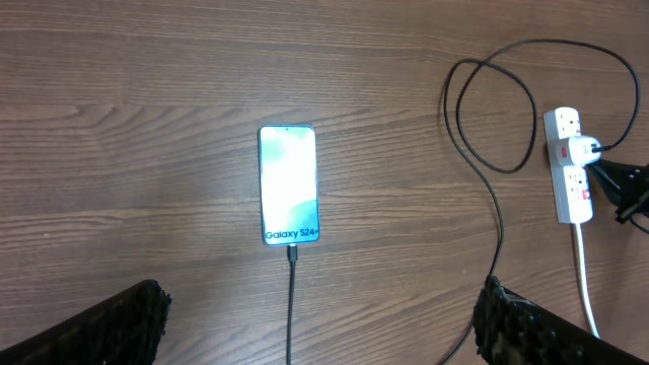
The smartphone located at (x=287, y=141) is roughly 75 millimetres across.
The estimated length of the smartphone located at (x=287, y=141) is 159 millimetres.
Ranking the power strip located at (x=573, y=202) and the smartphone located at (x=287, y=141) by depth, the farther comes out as the power strip.
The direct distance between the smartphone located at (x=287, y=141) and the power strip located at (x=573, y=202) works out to 514 millimetres.
